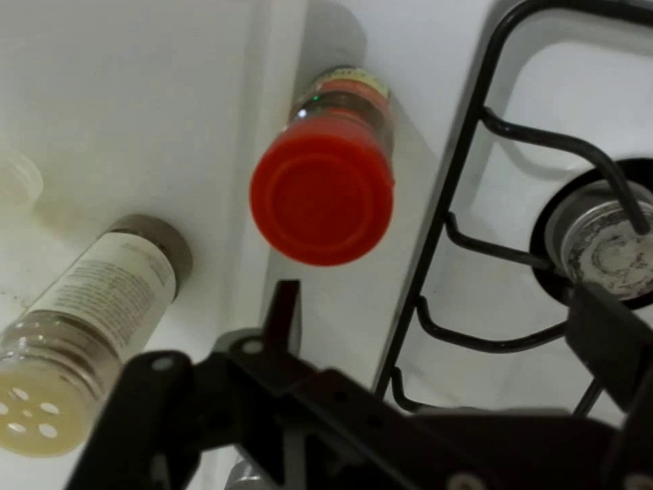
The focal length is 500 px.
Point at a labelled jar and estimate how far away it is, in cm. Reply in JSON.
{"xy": [104, 300], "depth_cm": 18.4}
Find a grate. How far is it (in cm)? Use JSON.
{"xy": [495, 344], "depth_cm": 27.9}
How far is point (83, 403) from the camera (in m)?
0.160
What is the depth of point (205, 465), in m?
0.327
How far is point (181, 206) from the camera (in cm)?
24.0
